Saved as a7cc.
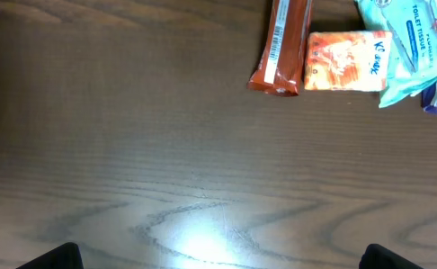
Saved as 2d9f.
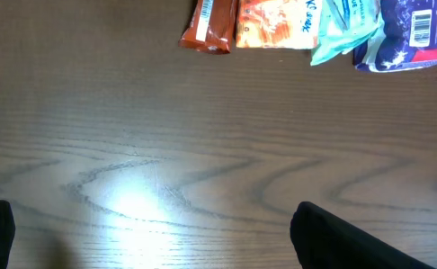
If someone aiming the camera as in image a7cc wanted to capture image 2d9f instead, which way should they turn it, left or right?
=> right
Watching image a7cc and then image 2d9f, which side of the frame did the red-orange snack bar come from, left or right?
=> right
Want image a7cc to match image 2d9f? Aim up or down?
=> down
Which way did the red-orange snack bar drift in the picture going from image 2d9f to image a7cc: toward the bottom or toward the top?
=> toward the bottom
